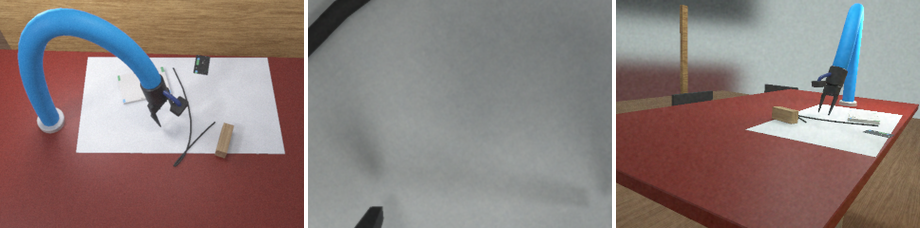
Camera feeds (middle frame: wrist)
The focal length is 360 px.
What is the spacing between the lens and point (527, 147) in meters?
0.117

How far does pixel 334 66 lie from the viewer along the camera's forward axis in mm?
119

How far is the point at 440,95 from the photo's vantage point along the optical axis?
4.63 inches

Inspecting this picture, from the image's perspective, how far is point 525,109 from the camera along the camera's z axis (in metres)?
0.116
